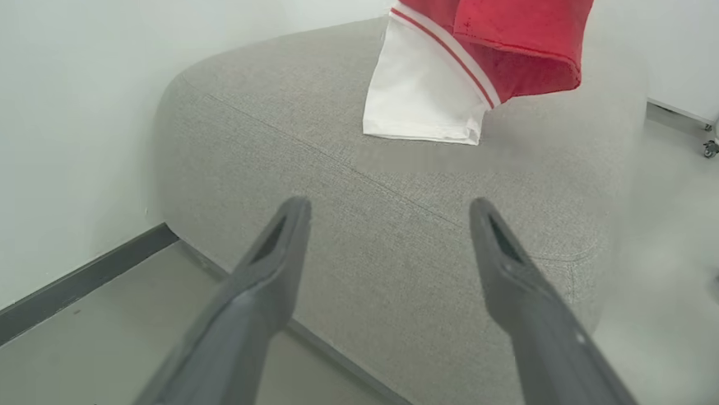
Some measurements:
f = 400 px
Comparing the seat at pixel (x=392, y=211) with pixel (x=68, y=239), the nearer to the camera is the seat at pixel (x=392, y=211).
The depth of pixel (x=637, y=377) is 61.1 centimetres.
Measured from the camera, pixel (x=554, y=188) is 37.8 centimetres away.
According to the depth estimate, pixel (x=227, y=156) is 45.0 centimetres from the camera.
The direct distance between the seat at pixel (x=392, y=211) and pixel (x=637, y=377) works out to 55.4 centimetres.
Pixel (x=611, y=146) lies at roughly 46.3 centimetres from the camera.
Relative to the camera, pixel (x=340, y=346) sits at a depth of 47.5 centimetres.
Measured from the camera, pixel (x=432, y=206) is 36.5 centimetres away.
